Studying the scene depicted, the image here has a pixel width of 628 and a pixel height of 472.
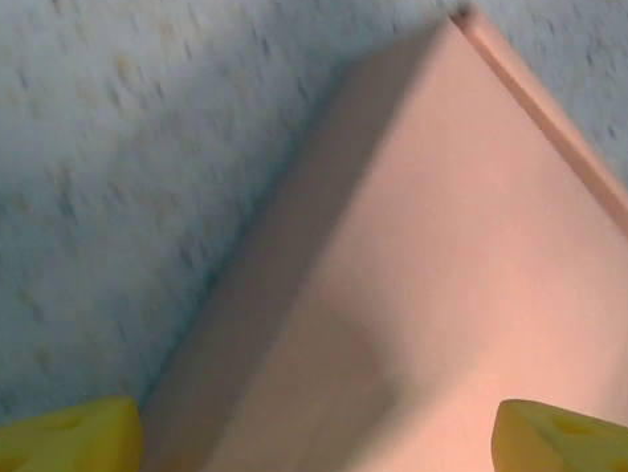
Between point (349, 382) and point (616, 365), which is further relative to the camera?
point (616, 365)

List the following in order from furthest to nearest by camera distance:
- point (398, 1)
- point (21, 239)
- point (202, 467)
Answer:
point (398, 1)
point (21, 239)
point (202, 467)

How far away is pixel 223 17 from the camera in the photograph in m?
0.125

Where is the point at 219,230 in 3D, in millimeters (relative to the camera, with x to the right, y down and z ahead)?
(-23, -1, 126)

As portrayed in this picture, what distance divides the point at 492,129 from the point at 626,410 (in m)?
0.087

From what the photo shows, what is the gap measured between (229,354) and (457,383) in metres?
0.048

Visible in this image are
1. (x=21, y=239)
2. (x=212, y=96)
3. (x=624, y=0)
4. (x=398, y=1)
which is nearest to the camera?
(x=21, y=239)

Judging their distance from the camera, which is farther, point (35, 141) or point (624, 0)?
point (624, 0)

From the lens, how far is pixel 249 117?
12.9 cm

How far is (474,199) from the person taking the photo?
0.366 feet

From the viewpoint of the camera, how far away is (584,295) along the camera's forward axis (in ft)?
0.428

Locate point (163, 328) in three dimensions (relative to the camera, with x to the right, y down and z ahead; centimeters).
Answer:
(-3.5, 2.1, 11.9)

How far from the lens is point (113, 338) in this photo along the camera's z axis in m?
0.114

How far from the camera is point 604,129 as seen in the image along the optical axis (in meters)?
0.209

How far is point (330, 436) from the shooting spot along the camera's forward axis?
3.70 inches

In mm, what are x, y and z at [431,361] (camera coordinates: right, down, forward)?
(24, 26, 105)

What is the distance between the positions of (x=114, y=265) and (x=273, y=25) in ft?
0.236

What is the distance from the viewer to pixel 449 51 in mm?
109

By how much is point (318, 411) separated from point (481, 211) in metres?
0.055

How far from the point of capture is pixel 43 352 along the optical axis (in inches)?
4.19

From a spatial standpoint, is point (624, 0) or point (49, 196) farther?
point (624, 0)

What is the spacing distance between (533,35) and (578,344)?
11.4 cm
